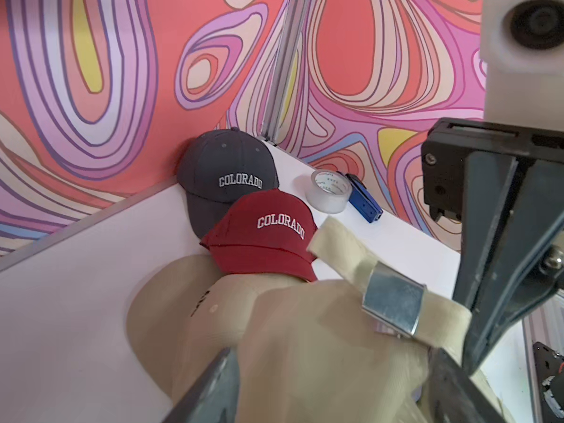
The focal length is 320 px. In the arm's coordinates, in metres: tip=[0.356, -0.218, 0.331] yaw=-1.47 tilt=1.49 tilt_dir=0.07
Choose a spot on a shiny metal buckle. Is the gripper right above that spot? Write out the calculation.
Shiny metal buckle: pixel (393, 305)
Going straight down, the gripper lands: below the picture
Error right in the picture ~ 0.020 m
Error up in the picture ~ 0.018 m
Picture right, in the arm's axes = (cos(yaw), sin(yaw)) = (cos(-1.47), sin(-1.47)) = (0.101, -0.995)
Picture up, in the arm's axes = (-sin(yaw), cos(yaw)) = (0.995, 0.101)
Move = error right * picture right + error up * picture up = 0.020 * (0.101, -0.995) + 0.018 * (0.995, 0.101) = (0.020, -0.018) m
New position = tip + move = (0.356, -0.218) + (0.020, -0.018) = (0.376, -0.236) m
Distance to move = sqrt(0.020**2 + (-0.018)**2) = 0.027 m
Lined up (within 0.02 m)? 0.027 >= 0.02, so no
